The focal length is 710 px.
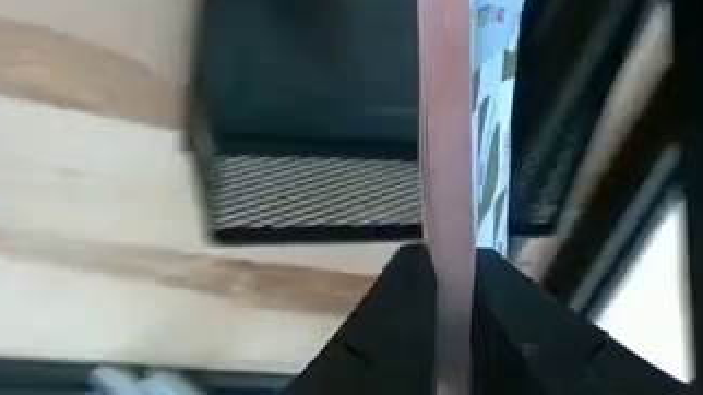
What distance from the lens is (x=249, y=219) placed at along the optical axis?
18.4cm

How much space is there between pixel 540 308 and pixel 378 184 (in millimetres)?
136

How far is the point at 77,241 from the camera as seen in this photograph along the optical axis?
230 mm

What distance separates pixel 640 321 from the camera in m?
0.316

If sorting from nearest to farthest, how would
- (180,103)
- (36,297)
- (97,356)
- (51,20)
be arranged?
1. (51,20)
2. (180,103)
3. (36,297)
4. (97,356)

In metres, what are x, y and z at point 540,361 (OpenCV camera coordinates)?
(0.019, 0.016, 0.070)

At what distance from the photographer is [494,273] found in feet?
0.309

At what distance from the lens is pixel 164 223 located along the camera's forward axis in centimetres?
23.4

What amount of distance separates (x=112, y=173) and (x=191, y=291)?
0.179 feet

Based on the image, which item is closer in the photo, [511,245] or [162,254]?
[162,254]

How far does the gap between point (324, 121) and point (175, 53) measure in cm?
4.9

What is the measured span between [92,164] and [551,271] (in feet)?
0.585

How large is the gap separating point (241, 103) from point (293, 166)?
0.025 m

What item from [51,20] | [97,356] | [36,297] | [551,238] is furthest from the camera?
[551,238]

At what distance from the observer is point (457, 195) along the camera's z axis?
0.316ft

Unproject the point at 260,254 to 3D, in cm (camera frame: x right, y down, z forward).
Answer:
(-3.1, 1.9, 25.1)

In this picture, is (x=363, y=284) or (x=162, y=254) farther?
(x=363, y=284)

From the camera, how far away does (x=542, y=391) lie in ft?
0.220

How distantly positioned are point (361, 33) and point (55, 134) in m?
0.093

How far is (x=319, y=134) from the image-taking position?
0.226 metres

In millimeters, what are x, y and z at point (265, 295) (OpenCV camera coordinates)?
(-31, 35, 262)

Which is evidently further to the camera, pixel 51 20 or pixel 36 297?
pixel 36 297

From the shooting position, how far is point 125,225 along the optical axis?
0.758 feet
